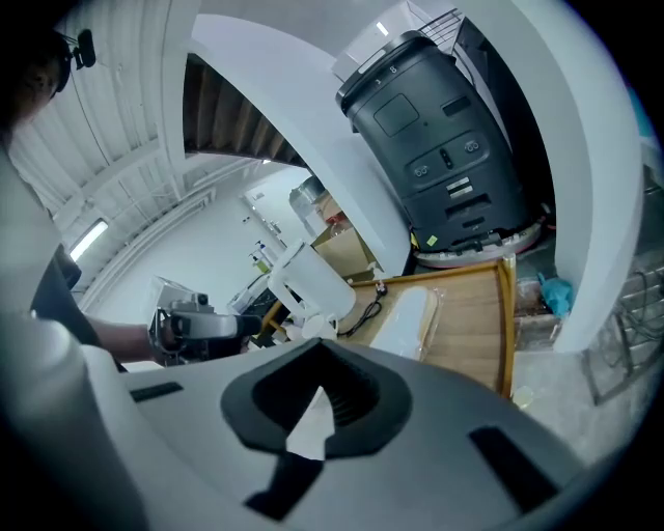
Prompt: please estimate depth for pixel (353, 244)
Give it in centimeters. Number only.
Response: 87.6

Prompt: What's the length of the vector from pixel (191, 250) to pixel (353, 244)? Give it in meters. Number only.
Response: 3.134

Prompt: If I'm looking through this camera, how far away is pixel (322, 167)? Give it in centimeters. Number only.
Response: 66.4

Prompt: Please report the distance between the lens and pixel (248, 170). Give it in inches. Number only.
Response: 123.5

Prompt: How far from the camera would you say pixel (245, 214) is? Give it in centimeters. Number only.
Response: 313.9

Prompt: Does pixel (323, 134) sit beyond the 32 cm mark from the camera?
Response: Yes

